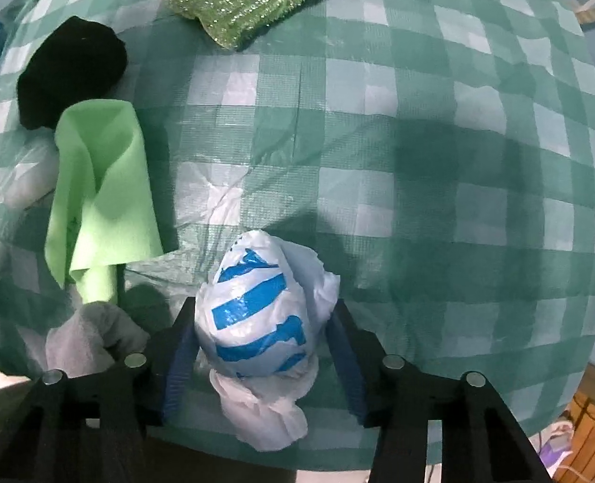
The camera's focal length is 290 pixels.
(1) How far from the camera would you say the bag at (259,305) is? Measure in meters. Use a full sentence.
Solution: The camera sees the bag at (259,305) at a depth of 0.089 meters.
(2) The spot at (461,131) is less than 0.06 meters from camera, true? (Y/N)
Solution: N
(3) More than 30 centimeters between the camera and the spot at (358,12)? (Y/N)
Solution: N
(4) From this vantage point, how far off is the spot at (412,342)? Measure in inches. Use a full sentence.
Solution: The spot at (412,342) is at a depth of 5.2 inches.
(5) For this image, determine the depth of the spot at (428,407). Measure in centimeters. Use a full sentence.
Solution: The depth of the spot at (428,407) is 6.0 centimeters.
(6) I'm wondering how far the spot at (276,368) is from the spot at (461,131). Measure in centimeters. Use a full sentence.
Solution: The 3D distance between the spot at (461,131) and the spot at (276,368) comes to 13.9 centimeters.
